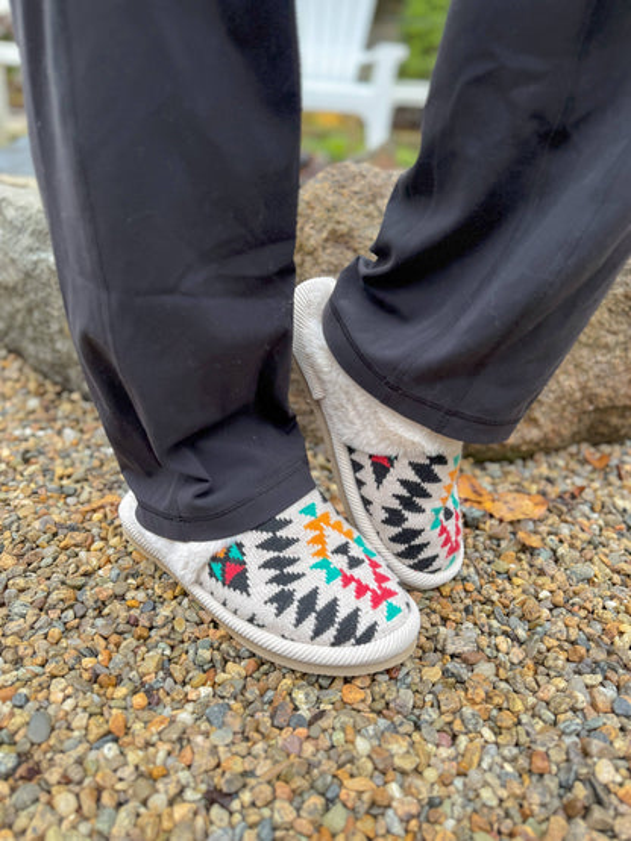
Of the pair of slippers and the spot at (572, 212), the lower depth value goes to the spot at (572, 212).
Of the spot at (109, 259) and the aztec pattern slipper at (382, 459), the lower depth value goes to the spot at (109, 259).
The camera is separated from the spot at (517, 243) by 65.3 cm.
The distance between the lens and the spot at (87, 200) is 60.3 cm.
